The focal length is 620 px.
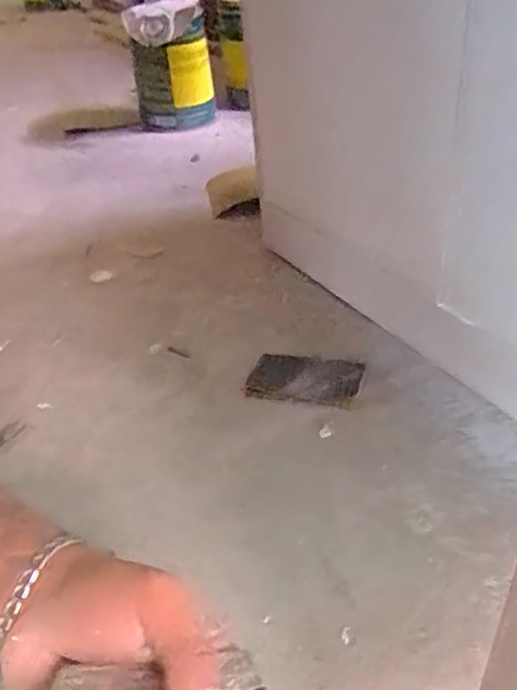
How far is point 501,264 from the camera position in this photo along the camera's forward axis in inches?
22.23

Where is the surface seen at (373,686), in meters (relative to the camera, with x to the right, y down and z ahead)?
(0.074, 0.220, 0.381)

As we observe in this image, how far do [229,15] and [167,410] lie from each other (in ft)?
3.79

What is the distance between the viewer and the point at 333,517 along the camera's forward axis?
488 mm

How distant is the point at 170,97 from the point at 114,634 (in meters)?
1.22

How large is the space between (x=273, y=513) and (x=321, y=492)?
0.04 m

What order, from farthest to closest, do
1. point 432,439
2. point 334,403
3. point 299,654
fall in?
point 334,403 → point 432,439 → point 299,654

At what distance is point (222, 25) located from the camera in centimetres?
148.2

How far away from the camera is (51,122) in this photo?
1.46m

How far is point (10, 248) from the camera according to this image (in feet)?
3.11

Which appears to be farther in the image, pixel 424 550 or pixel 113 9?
pixel 113 9

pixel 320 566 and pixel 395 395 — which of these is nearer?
pixel 320 566

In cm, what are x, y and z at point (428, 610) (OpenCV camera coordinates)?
(12.0, 18.6, 41.6)

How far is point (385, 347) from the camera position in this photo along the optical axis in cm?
66.7

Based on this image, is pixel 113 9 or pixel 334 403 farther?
pixel 113 9

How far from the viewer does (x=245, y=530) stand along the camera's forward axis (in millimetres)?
488

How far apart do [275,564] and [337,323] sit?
33.6 centimetres

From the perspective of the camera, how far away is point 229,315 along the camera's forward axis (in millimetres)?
765

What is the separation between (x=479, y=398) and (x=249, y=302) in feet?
1.05

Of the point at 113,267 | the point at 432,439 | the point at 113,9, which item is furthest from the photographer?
the point at 113,9

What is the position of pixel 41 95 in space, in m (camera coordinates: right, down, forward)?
(-0.578, -0.664, 1.771)

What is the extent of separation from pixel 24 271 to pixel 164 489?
1.585 ft

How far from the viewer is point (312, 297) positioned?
78.3 centimetres
